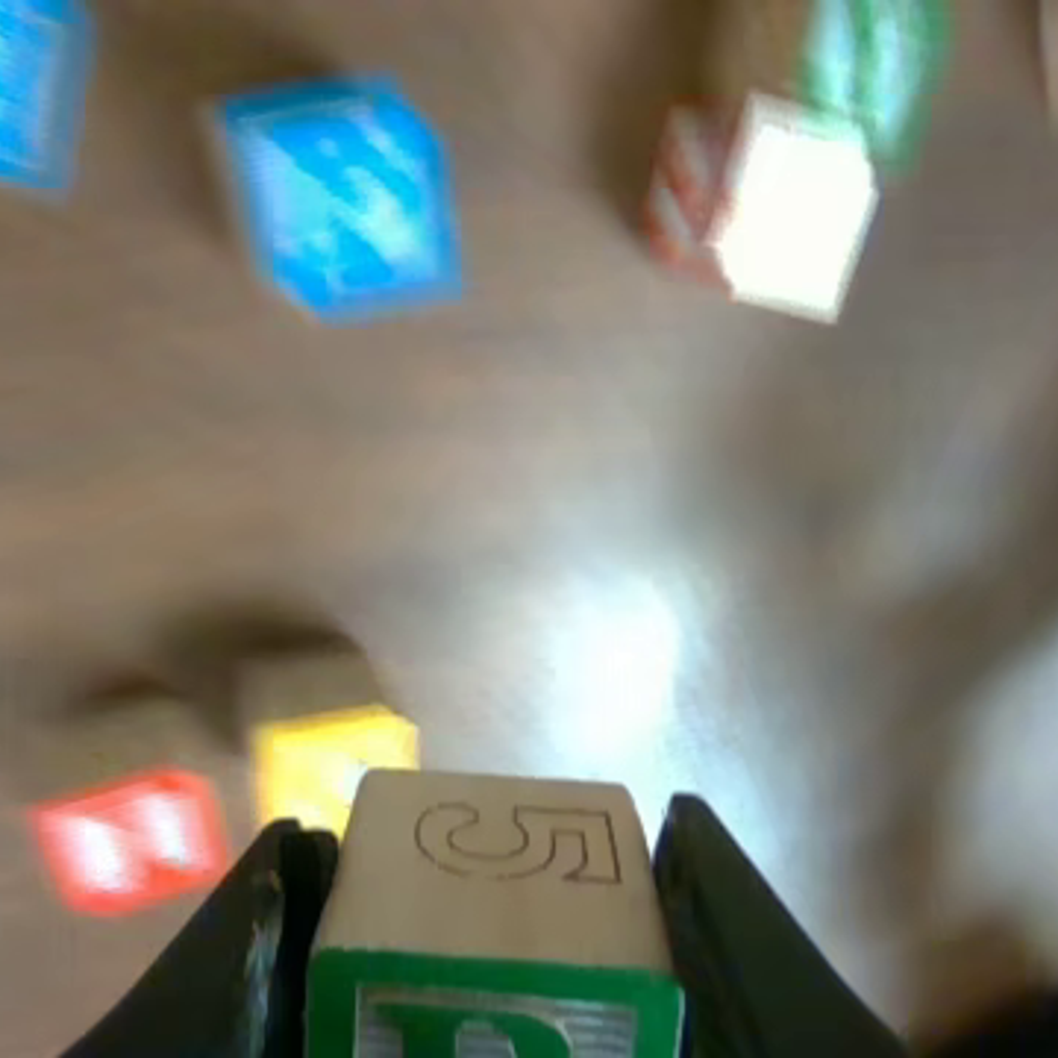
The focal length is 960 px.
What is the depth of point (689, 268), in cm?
22.8
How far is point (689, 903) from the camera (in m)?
0.08
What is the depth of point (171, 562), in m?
0.22
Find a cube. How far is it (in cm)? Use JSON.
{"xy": [492, 953], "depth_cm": 7.6}
